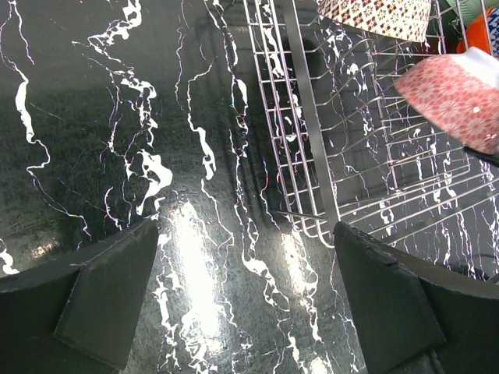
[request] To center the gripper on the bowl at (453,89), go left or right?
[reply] right
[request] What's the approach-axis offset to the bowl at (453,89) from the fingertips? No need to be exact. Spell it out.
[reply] six inches
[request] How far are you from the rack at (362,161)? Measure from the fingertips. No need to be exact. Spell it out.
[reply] twelve inches
